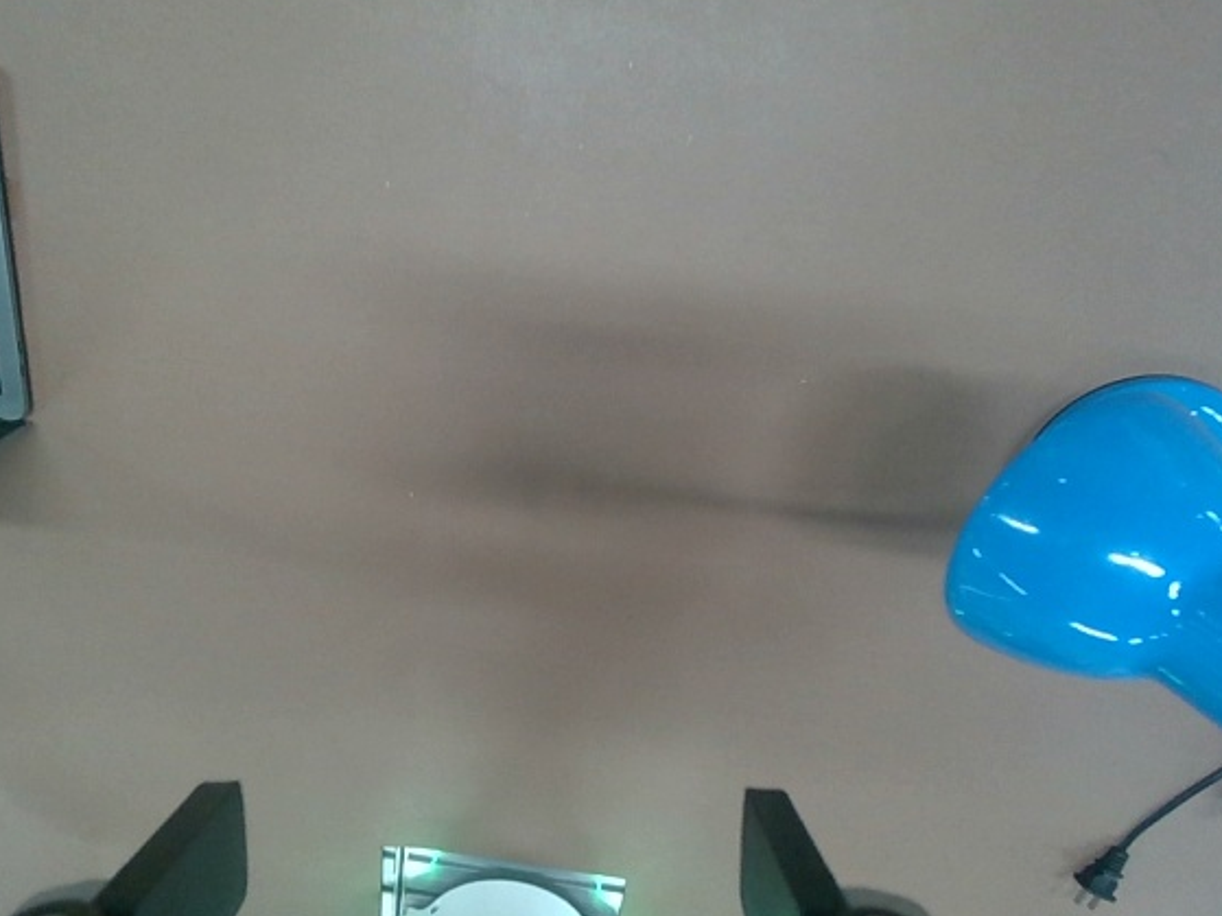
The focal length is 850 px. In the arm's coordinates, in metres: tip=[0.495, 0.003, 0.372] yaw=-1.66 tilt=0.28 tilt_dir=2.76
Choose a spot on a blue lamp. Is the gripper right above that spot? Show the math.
Blue lamp: pixel (1105, 552)
Where the gripper would land: (583, 367)
Gap right in the picture ≈ 0.185 m
Gap up in the picture ≈ -0.007 m
Picture right, in the arm's axes = (cos(yaw), sin(yaw)) = (cos(-1.66), sin(-1.66)) = (-0.089, -0.996)
Picture up, in the arm's axes = (-sin(yaw), cos(yaw)) = (0.996, -0.089)
Move = gap right × picture right + gap up × picture up = 0.185 × (-0.089, -0.996) + (-0.007) × (0.996, -0.089) = (-0.023, -0.184) m
Target = tip + move = (0.495, 0.003) + (-0.023, -0.184) = (0.472, -0.181) m
Distance to move = √((-0.023)² + (-0.184)²) = 0.185 m
Lined up (within 0.02 m)? 0.185 ≥ 0.02, so no
